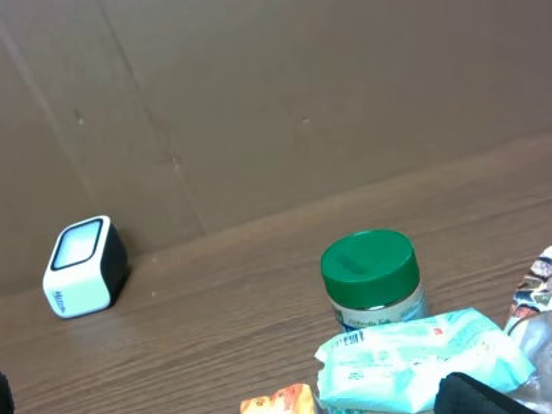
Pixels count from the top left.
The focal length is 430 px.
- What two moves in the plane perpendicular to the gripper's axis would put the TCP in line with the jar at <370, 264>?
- 9.2 cm right / 6.8 cm down
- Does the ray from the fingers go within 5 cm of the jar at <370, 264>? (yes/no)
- no
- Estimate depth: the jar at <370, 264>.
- 29.1 cm
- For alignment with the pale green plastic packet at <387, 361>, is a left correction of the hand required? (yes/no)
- no
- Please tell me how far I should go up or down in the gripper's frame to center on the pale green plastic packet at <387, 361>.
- 10.5 cm down
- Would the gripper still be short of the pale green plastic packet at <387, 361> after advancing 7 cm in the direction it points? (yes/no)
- yes
